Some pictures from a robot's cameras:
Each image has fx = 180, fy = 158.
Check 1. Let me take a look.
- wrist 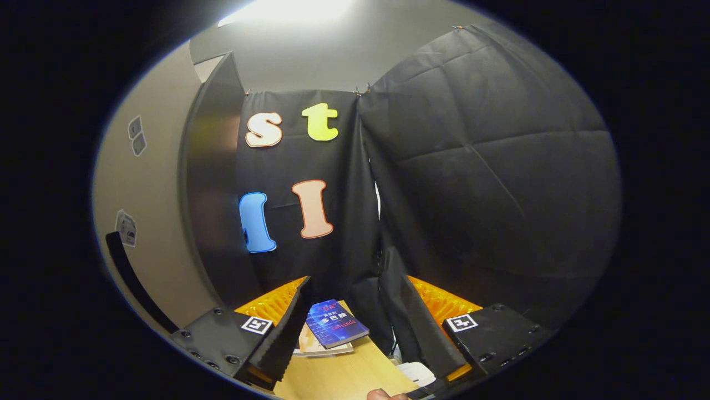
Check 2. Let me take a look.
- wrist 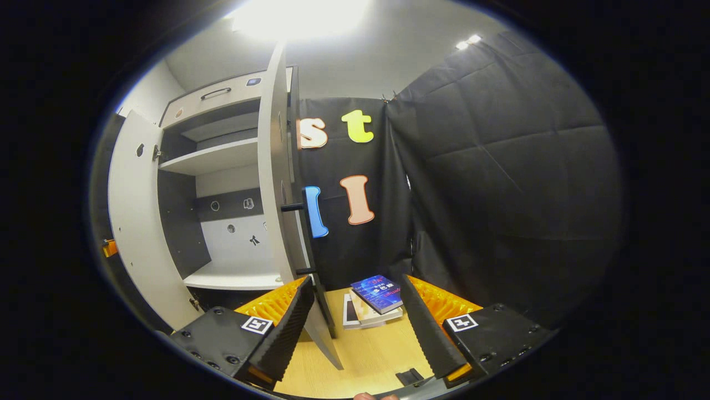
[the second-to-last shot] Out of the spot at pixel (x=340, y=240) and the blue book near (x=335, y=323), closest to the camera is the blue book near (x=335, y=323).
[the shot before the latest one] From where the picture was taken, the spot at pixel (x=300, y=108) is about 83.7 cm away.
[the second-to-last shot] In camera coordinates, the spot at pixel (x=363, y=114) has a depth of 89.9 cm.
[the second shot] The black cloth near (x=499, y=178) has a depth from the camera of 46.8 cm.
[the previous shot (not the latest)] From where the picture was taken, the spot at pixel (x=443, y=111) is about 43.2 cm away.
